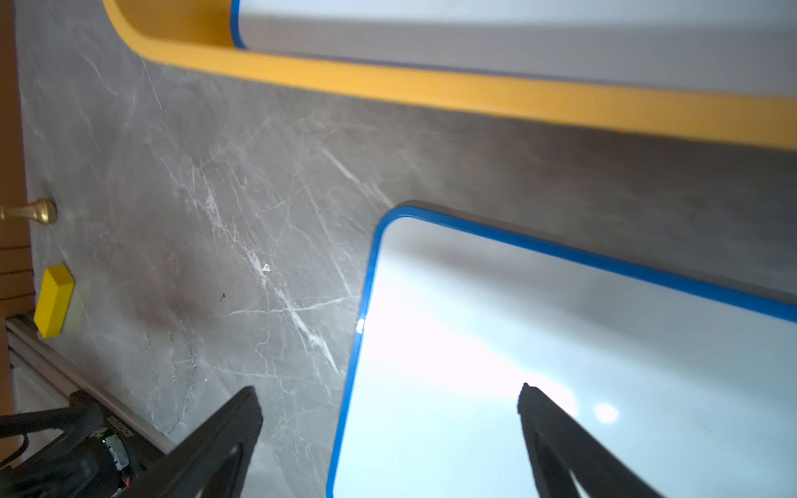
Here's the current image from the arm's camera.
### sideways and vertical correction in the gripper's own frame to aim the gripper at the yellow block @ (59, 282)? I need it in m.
left by 0.377 m and down by 0.089 m

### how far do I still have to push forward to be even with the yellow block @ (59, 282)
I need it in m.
~0.198 m

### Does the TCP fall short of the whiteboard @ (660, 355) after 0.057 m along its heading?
no

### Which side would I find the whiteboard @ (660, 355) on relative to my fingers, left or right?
right

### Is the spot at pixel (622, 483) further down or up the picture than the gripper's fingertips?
down

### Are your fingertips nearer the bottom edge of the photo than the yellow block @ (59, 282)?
yes

